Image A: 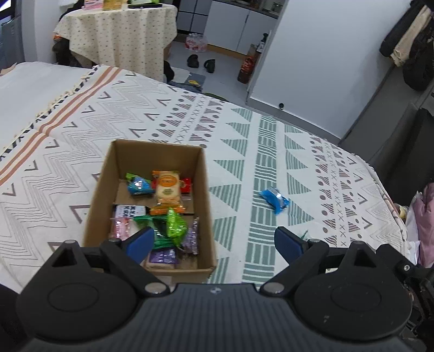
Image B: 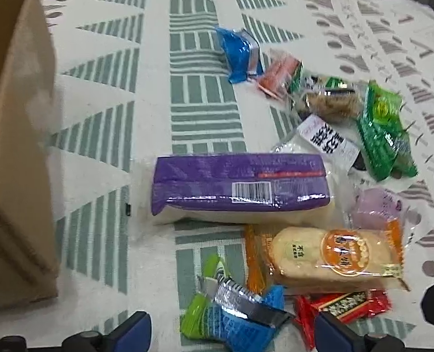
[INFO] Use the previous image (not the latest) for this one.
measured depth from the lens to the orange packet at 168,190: 29.6 centimeters.
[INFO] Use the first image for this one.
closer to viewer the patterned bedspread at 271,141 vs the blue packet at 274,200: The blue packet.
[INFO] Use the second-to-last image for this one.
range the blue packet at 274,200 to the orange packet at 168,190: 21.6 centimeters.
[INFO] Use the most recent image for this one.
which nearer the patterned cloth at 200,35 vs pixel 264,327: Pixel 264,327.
